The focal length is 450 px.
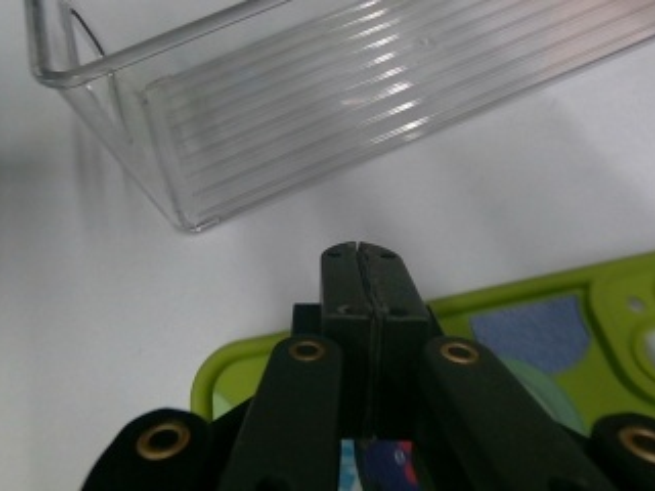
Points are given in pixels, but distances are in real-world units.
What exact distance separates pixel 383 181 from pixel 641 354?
9.3cm

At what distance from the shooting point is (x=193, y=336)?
5.71 inches

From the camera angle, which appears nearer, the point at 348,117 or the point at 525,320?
the point at 525,320

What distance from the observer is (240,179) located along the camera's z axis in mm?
173

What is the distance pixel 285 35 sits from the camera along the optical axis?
8.38 inches

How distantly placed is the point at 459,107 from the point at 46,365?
0.584 ft

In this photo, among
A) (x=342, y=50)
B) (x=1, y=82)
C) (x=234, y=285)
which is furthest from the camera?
(x=1, y=82)

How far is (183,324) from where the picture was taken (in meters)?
0.15

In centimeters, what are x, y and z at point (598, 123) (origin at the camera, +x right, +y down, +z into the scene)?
(9.8, -4.4, 16.2)

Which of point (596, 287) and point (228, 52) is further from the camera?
point (228, 52)

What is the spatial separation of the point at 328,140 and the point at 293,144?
1.4cm

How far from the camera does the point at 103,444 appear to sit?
5.21 inches

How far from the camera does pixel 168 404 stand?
13.5 cm

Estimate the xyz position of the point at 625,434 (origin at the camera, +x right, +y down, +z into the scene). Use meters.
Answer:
(0.035, 0.022, 0.053)

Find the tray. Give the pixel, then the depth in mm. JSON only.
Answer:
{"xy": [310, 113], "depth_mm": 186}

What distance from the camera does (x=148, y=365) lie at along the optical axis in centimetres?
14.3

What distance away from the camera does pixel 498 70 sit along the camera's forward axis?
18.2 centimetres

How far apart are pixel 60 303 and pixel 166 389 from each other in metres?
0.06
